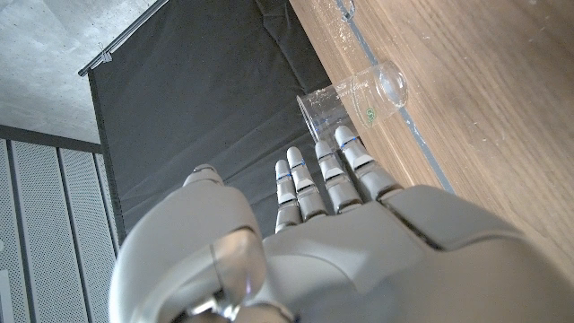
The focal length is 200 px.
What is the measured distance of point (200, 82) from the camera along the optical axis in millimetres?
721

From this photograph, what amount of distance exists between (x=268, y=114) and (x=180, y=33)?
523 millimetres

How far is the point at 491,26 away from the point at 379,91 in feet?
0.39

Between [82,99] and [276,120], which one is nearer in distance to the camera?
[276,120]

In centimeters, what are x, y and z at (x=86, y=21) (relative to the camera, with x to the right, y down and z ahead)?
(-83.4, -57.1, 85.1)

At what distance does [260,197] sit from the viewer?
0.59 m

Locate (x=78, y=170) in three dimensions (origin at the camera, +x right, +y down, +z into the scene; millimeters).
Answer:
(-1374, 19, 1346)

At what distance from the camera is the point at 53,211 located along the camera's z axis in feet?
3.75

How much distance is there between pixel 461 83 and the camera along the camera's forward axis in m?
0.17

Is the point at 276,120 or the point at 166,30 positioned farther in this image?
the point at 166,30

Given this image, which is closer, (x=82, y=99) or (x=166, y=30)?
(x=166, y=30)

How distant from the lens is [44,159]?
1.22 m

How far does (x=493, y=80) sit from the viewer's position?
14.3 cm

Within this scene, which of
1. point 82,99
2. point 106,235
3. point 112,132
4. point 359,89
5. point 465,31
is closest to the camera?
point 465,31

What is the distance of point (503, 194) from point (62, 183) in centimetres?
188.9

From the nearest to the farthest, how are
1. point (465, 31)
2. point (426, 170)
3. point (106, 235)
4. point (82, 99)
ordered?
point (465, 31) → point (426, 170) → point (82, 99) → point (106, 235)

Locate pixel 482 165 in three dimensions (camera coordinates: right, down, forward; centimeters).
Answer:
(18.6, -0.1, 18.6)

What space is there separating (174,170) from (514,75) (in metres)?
0.76

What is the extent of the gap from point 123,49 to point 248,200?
0.88 metres

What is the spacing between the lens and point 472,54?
0.15 metres

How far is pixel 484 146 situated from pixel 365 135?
0.32 metres

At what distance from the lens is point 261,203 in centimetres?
58.4

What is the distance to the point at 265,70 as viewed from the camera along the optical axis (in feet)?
2.13
